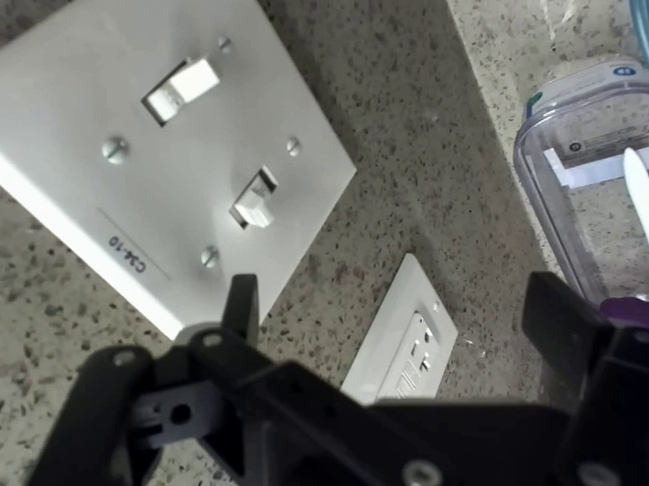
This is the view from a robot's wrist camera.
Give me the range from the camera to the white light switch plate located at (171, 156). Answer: It's roughly 15.5 cm from the lens.
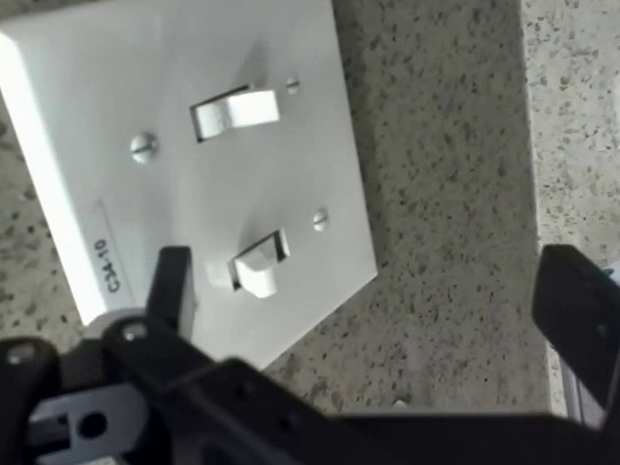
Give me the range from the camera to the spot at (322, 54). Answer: It's roughly 20.5 cm from the lens.
